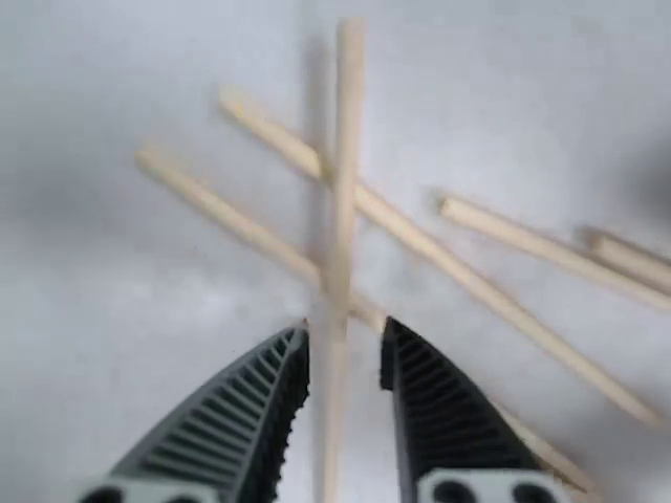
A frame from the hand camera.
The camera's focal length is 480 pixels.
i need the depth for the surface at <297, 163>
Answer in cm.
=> 12.7 cm
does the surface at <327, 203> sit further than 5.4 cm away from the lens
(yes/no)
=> Yes
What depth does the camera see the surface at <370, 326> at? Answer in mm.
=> 152 mm
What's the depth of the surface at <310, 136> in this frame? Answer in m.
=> 0.123 m
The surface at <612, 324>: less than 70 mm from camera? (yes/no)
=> No
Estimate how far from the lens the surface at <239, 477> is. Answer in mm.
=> 81 mm
